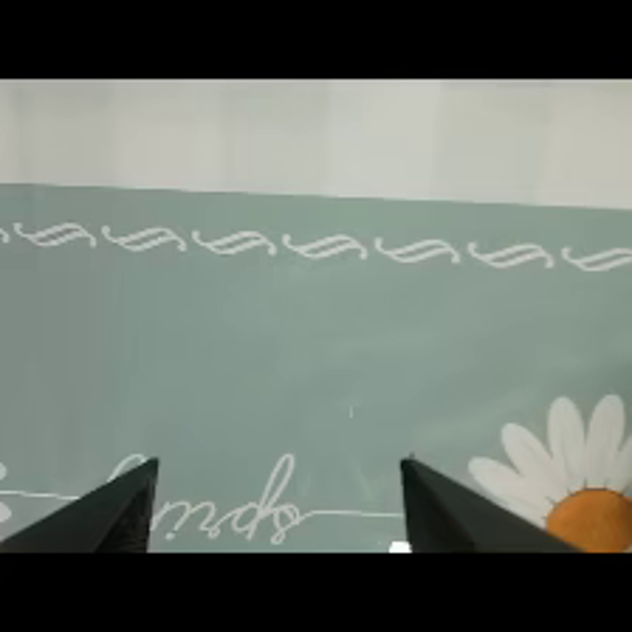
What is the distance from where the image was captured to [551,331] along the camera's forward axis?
0.27m

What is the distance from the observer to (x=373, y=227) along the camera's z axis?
0.26 metres

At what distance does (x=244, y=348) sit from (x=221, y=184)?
69 mm

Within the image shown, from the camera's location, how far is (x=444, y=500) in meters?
0.16

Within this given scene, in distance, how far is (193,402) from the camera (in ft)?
0.94

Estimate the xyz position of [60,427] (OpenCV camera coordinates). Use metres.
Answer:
(-0.098, 0.035, 0.296)

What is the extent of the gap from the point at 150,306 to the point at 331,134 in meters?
0.10

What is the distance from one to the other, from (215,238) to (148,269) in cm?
3.2

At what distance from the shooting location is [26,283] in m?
0.27

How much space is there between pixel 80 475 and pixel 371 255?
167mm

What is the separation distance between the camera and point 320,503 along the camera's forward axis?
0.979ft

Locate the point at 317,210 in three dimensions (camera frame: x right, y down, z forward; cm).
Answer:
(1.7, -5.7, 25.9)

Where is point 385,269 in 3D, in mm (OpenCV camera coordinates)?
(45, -34, 265)

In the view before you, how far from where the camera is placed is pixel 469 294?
0.27 meters

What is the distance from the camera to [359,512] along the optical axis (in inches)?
11.73

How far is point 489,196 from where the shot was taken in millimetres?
254

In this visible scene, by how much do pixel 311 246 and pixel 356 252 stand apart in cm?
1.9

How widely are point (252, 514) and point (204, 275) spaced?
115mm
